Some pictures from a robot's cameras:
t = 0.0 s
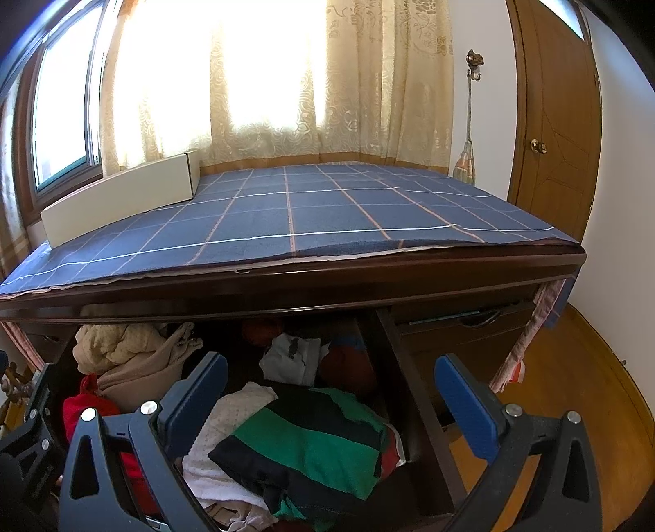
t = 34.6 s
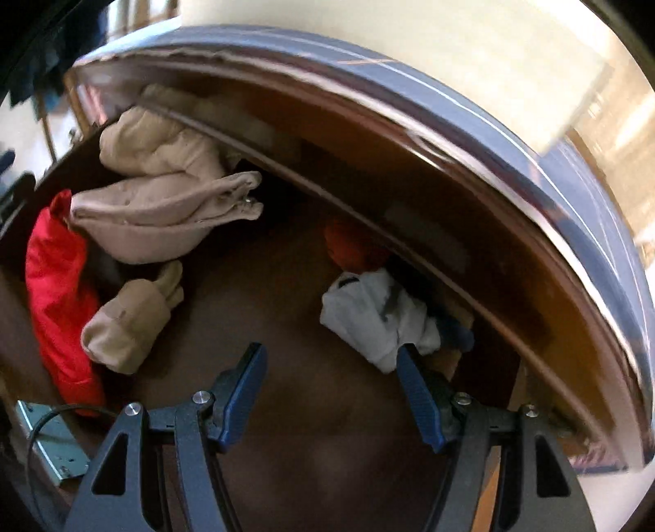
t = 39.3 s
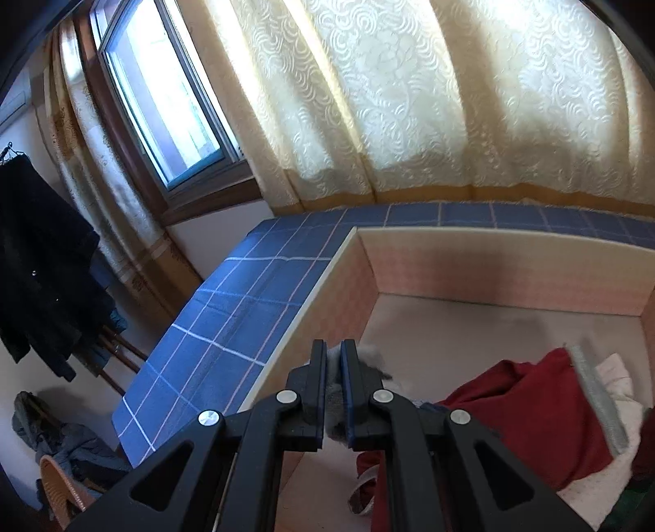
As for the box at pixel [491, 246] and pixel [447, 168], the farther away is pixel [447, 168].
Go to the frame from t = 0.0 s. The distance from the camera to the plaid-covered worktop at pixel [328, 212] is 30 centimeters.
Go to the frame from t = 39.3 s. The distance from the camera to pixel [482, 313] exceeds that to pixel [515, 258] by 4 centimeters.
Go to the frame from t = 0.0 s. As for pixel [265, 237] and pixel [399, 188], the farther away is pixel [399, 188].
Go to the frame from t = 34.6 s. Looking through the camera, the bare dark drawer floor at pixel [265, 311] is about 18 centimeters away.
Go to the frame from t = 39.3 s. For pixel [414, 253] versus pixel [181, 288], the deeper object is pixel [181, 288].
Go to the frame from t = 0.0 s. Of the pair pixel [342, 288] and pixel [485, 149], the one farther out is pixel [485, 149].
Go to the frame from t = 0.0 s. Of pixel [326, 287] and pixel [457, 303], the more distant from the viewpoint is pixel [457, 303].
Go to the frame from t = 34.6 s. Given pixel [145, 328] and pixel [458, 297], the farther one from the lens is pixel [145, 328].
